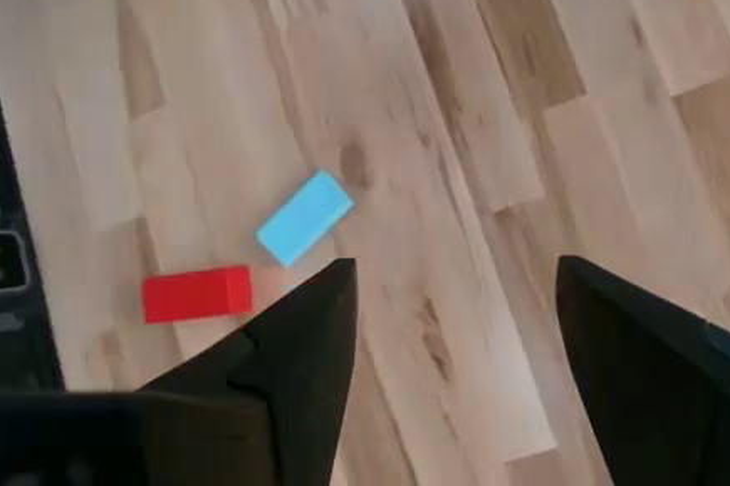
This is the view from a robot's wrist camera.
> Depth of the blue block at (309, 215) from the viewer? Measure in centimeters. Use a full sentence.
The camera is separated from the blue block at (309, 215) by 34.7 cm.
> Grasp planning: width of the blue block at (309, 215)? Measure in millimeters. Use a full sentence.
Width-wise, the blue block at (309, 215) comes in at 32 mm.
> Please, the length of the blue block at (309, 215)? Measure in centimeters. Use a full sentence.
At its longest, the blue block at (309, 215) measures roughly 6.1 cm.
